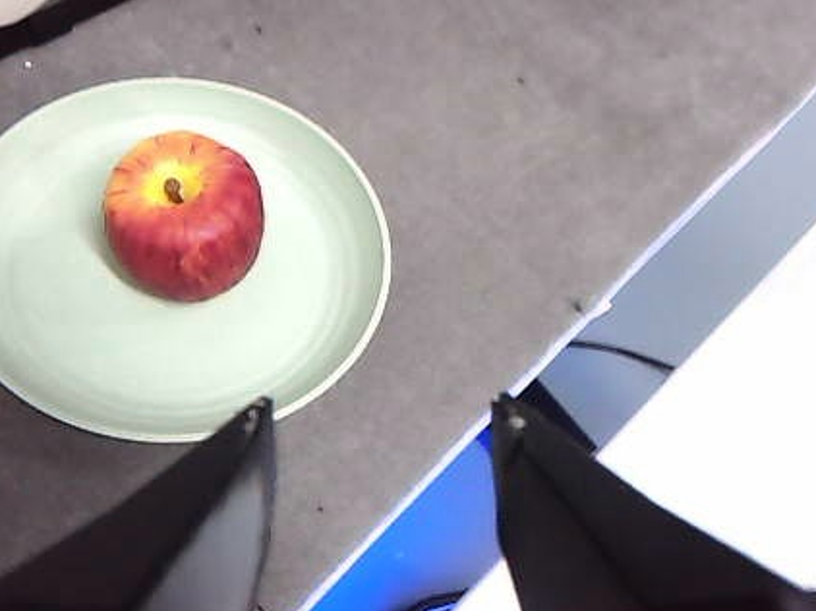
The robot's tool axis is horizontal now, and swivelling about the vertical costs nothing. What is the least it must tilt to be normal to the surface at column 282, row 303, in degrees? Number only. 88
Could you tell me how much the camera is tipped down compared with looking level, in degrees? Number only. 59
